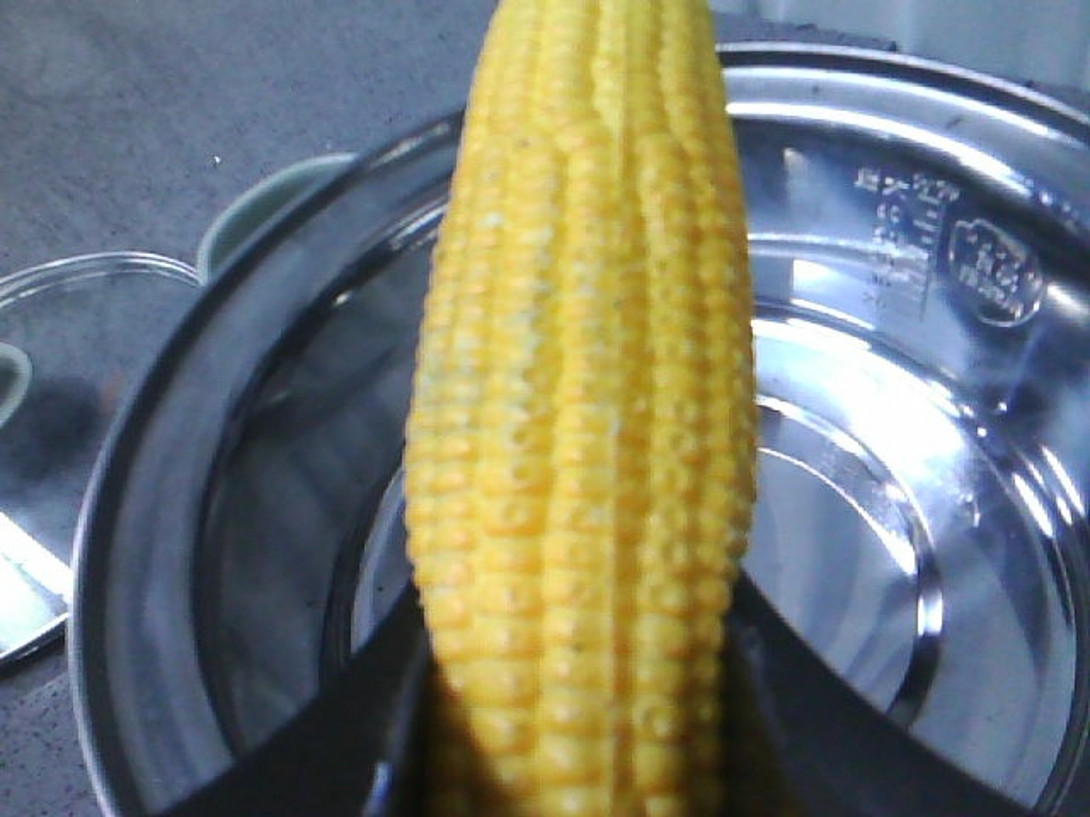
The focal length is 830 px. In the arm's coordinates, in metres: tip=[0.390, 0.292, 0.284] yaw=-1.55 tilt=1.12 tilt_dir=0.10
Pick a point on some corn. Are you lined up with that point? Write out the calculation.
Corn: pixel (585, 424)
Spot straight below the gripper: (556, 617)
Error right in the image ≈ 0.010 m
Error up in the image ≈ -0.002 m
Image right, in the arm's axes = (cos(yaw), sin(yaw)) = (cos(-1.55), sin(-1.55)) = (0.021, -1.000)
Image up, in the arm's axes = (-sin(yaw), cos(yaw)) = (1.000, 0.021)
Move = error right · image right + error up · image up = 0.010 · (0.021, -1.000) + (-0.002) · (1.000, 0.021) = (-0.002, -0.010) m
Target = tip + move = (0.390, 0.292) + (-0.002, -0.010) = (0.388, 0.282) m
Distance to move = √((-0.002)² + (-0.010)²) = 0.010 m
Lined up (within 0.02 m)? 0.010 < 0.02, so yes
